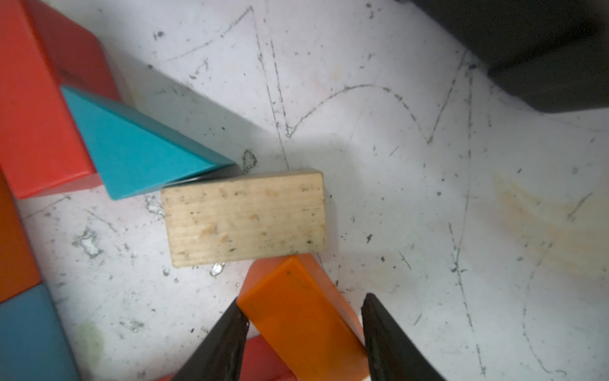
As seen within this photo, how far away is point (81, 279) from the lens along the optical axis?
0.109 meters

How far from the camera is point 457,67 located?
0.106 meters

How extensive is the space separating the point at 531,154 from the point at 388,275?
0.318 ft

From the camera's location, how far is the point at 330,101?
10.5 cm

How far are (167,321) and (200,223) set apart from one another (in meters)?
0.073

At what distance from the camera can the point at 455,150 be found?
11.1cm

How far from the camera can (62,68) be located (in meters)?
0.074

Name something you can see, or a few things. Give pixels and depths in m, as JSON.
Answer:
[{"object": "teal triangle", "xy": [138, 148], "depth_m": 0.075}, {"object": "orange brick", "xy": [297, 332], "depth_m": 0.086}, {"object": "plain-wood brick", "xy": [245, 219], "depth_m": 0.080}]

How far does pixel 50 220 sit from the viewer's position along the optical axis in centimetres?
10.4

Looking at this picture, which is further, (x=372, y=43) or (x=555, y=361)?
(x=555, y=361)

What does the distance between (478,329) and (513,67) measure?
0.129 m

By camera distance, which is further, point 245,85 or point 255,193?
point 245,85

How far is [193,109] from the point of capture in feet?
0.335

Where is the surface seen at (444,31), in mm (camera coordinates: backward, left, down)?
(-104, -70, -71)

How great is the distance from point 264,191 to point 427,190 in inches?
3.43

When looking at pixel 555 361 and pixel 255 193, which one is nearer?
pixel 255 193

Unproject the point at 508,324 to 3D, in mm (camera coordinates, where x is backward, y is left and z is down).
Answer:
(-125, -121, 75)

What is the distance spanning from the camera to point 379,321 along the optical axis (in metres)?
0.077
